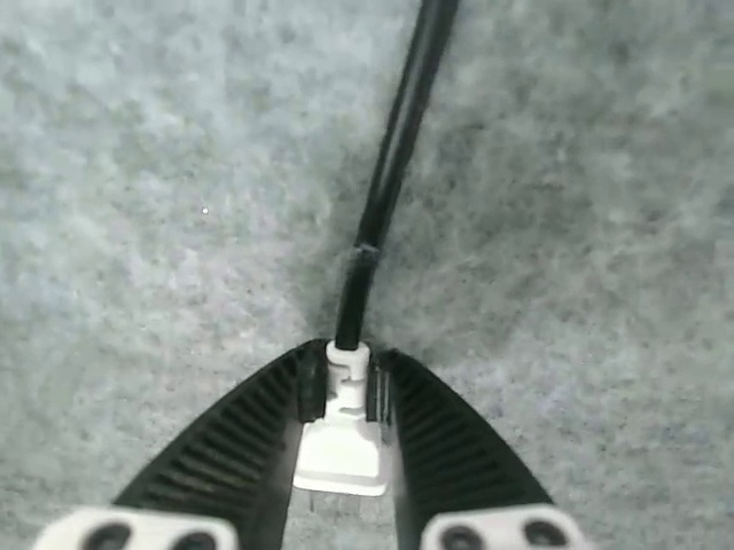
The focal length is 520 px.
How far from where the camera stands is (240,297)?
0.113 metres

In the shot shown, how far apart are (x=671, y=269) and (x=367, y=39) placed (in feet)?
0.250

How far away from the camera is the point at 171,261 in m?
0.109

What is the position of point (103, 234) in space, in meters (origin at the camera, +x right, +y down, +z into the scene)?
(-0.056, -0.008, 0.106)

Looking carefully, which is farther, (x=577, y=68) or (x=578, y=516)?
(x=578, y=516)

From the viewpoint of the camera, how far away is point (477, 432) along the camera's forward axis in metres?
0.096

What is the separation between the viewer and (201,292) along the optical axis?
0.369ft

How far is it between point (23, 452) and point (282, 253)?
0.322 ft

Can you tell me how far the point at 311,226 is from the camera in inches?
4.08

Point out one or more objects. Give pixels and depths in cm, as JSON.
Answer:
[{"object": "white two-prong plug", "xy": [342, 441], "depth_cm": 12.5}]

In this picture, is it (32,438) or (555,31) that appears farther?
(32,438)

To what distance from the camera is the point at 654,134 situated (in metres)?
0.093

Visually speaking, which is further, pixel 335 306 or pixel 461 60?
pixel 335 306

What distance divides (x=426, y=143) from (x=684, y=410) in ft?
0.309

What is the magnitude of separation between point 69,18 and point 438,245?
76 mm

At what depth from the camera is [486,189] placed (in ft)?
0.326

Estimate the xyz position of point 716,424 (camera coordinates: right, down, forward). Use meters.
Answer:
(0.085, 0.038, 0.130)

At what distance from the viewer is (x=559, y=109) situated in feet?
0.299
